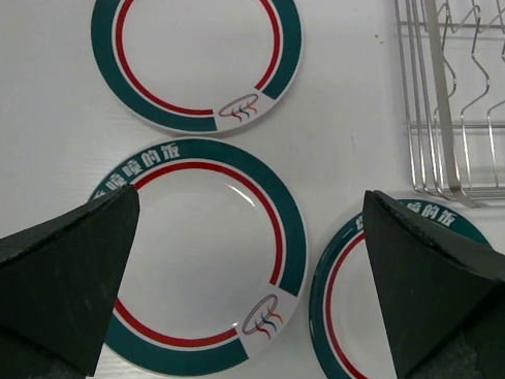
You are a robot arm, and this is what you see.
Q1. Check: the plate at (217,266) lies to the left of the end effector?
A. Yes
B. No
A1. A.

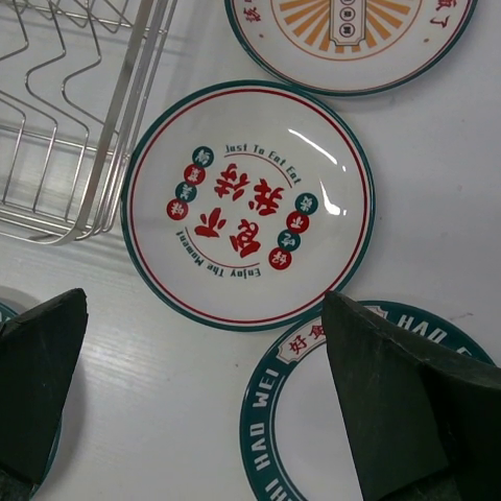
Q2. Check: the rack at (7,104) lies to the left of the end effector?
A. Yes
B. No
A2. A.

